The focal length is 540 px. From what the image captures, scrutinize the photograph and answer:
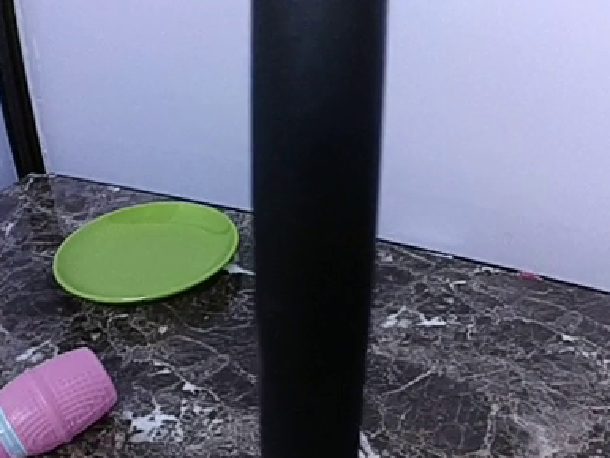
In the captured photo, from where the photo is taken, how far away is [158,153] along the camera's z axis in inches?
22.29

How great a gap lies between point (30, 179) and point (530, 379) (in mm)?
582

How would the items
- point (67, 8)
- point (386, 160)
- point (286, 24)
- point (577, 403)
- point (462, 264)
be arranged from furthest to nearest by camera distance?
point (67, 8) → point (386, 160) → point (462, 264) → point (577, 403) → point (286, 24)

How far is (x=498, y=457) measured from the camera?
0.254m

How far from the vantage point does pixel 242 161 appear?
523mm

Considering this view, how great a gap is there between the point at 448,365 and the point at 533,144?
0.631ft

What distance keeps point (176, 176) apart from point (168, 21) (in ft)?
0.543

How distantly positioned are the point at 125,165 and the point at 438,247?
0.359 metres

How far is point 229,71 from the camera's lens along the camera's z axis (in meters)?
0.486

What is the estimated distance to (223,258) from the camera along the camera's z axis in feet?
1.308

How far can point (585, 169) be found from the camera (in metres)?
0.383

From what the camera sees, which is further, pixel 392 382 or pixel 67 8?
pixel 67 8

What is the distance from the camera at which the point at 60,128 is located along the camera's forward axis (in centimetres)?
62.1

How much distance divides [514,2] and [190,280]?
315 millimetres

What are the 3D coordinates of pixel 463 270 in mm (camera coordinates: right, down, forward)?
(124, 32, 411)

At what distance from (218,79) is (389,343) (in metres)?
0.298

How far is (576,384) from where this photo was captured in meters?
0.296

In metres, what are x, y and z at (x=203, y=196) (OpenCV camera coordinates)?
(-0.107, -0.035, 0.563)

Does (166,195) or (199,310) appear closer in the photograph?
(199,310)

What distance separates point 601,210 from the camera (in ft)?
1.278

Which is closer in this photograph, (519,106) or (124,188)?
(519,106)

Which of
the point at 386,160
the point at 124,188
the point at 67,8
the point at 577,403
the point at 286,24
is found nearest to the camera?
the point at 286,24

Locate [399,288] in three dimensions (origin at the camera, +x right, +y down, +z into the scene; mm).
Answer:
(69, 43, 391)
